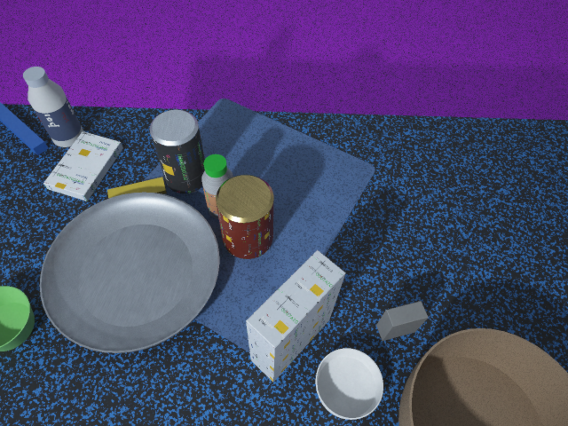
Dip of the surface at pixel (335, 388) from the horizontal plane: 0 degrees
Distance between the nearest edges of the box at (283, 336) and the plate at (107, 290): 8 cm
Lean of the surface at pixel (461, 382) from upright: 90 degrees
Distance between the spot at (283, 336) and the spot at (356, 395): 18 cm
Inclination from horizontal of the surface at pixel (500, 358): 81 degrees
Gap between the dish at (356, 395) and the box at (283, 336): 3 cm
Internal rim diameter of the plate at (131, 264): 23 cm
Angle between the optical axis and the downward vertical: 32 degrees
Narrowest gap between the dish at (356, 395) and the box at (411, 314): 4 cm
